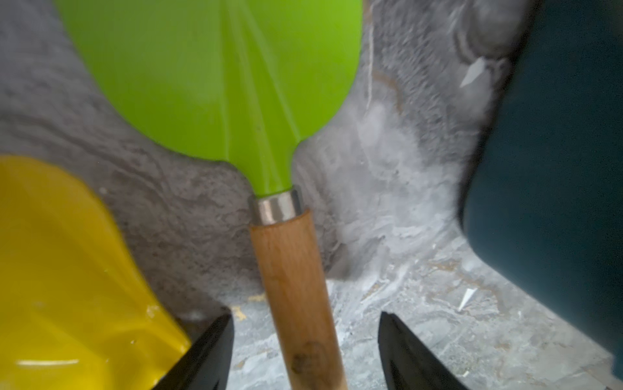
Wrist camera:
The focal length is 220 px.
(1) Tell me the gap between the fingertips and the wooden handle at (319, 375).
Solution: ~2.2 cm
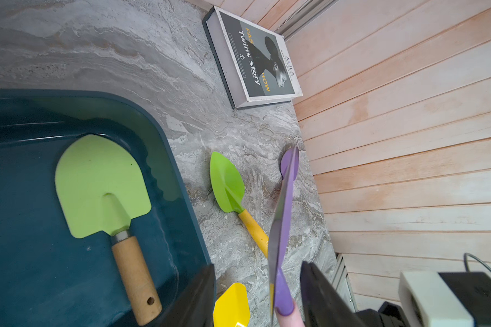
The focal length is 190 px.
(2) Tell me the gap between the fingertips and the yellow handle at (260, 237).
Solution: ~24.8 cm
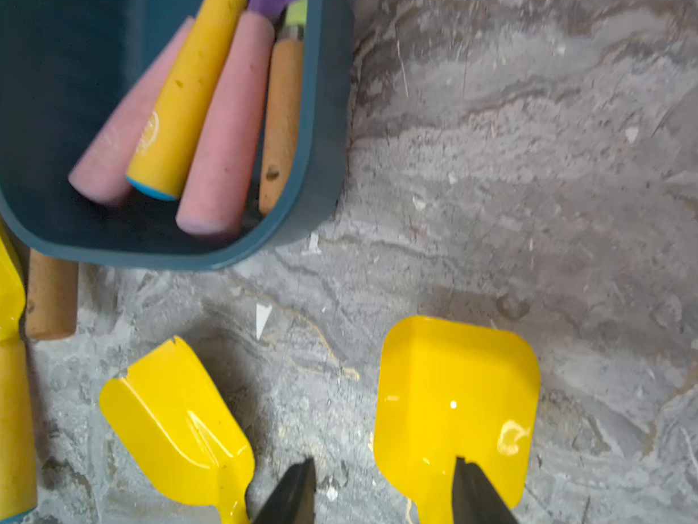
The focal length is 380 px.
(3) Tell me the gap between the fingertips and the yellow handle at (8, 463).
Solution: ~27.9 cm
